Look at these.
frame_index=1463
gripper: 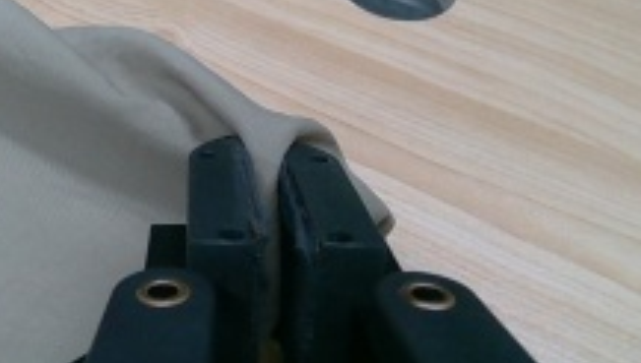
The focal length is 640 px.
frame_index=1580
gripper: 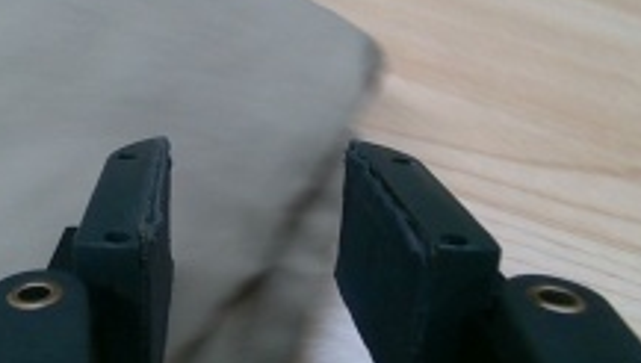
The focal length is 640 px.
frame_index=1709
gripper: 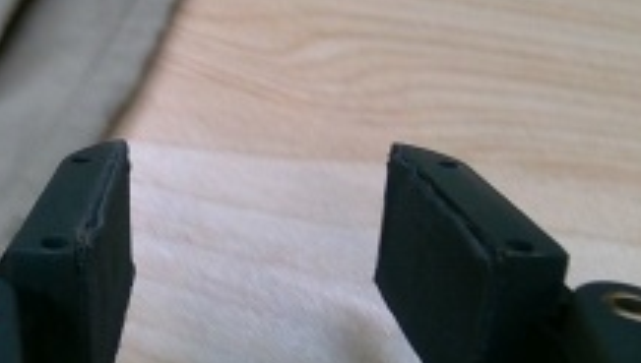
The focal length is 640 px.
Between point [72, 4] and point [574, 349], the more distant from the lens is point [72, 4].
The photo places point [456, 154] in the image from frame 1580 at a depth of 169 mm.
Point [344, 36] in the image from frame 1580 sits 186 mm from the camera.
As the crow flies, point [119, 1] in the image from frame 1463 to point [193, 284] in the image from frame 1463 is 199 mm.
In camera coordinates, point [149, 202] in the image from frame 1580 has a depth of 81 mm.
